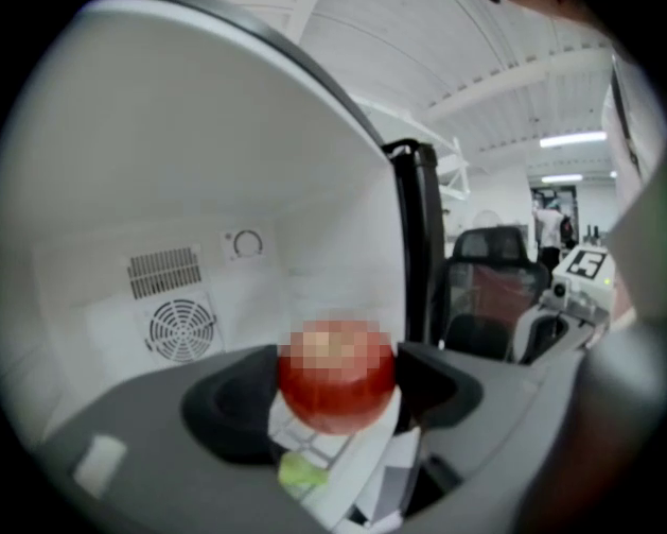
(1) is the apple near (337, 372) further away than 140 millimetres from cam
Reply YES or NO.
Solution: NO
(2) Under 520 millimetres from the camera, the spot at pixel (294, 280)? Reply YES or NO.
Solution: YES
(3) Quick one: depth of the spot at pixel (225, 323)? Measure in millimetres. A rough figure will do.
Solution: about 198 millimetres
